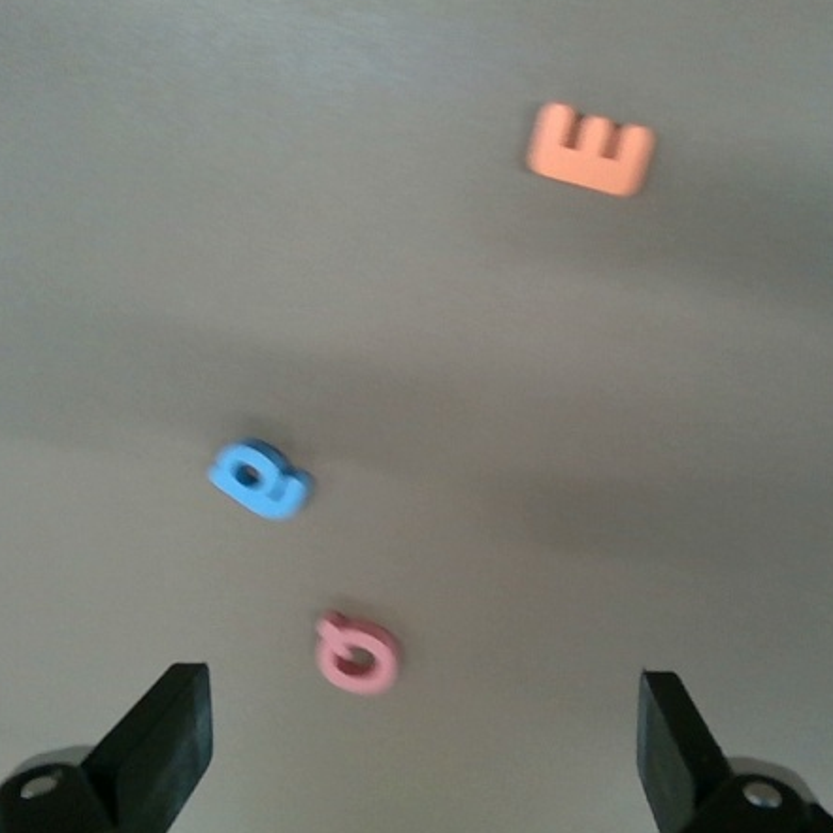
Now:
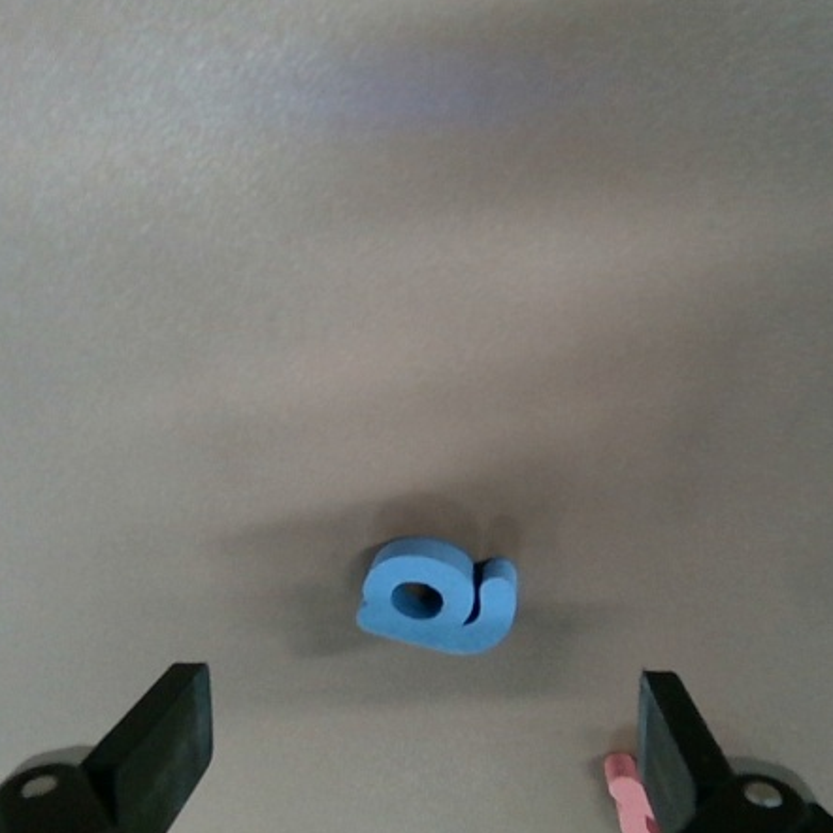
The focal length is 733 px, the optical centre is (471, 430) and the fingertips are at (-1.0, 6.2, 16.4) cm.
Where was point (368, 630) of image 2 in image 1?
[212, 481]
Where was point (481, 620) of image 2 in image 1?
[280, 501]
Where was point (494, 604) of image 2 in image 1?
[292, 495]
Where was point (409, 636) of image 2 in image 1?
[235, 494]
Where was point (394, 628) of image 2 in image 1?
[228, 486]
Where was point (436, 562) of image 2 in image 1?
[267, 459]
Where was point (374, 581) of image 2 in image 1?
[226, 455]
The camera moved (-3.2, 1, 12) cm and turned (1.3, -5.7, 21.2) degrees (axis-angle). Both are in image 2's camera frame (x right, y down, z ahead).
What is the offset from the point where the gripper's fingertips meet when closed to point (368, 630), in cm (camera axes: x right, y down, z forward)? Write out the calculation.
Same point in image 1: (212, 481)
Lens distortion: small
With the camera's turn undone = (212, 481) rotated by (-1.3, 5.7, -21.2) degrees = (327, 571)
Parallax in y = 571 - 630 = -59 px
Pixels from centre = 571 - 430 = 141 px
Depth = (focal length * move down - pixels from centre * move ahead) / parallax = (733 * 1 - 141 * 12) / (-59) = (733 - 1692) / (-59) = -959 / (-59) = 16.3 cm
Right of the camera = (x - centre x) * depth / focal length = (368 - 471) * 16.3 / 733 = -2.3 cm
Down from the camera = (y - centre y) * depth / focal length = (630 - 430) * 16.3 / 733 = 4.4 cm
From the fingertips = (right, down, depth) - fingertips = (-2.3, 4.4, 16.3) - (-1.0, 6.2, 16.4) = (-1.3, -1.8, -0.1) cm
Between the fingers? no
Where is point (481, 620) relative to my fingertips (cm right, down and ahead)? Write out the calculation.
Same point in image 1: (280, 501)
Lens distortion: small
With the camera's turn undone = (280, 501) rotated by (-1.3, 5.7, -21.2) degrees = (395, 566)
Parallax in x = 395 - 481 = -86 px
Pixels from centre = 395 - 471 = -76 px
Depth = (focal length * move right - pixels from centre * move ahead) / parallax = (733 * (-3.2) - (-76) * 12) / (-86) = (-2345.6 - (-912)) / (-86) = -1433.6 / (-86) = 16.7 cm
Right of the camera = (x - centre x) * depth / focal length = (481 - 471) * 16.7 / 733 = 0.2 cm
Down from the camera = (y - centre y) * depth / focal length = (620 - 430) * 16.7 / 733 = 4.3 cm
From the fingertips = (right, down, depth) - fingertips = (0.2, 4.3, 16.7) - (-1.0, 6.2, 16.4) = (1.2, -1.9, 0.3) cm
Between the fingers? no
